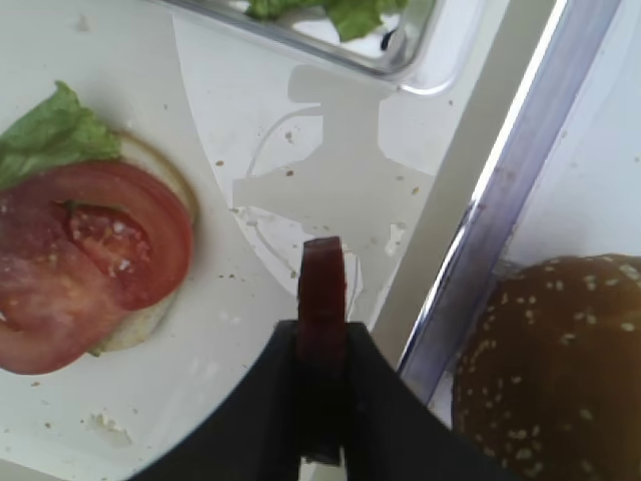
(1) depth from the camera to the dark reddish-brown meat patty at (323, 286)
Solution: It's roughly 3.9in from the lens.
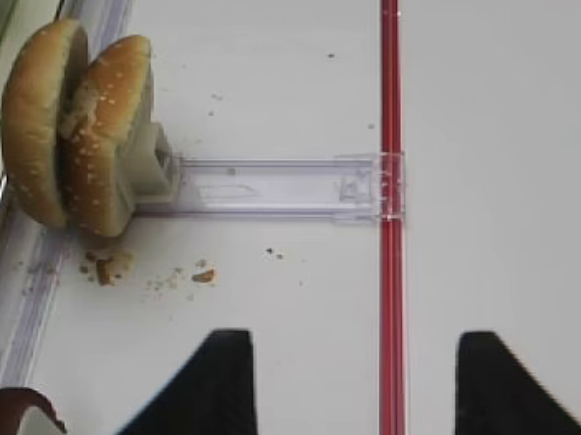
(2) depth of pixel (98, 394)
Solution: It's roughly 14.3in from the lens.
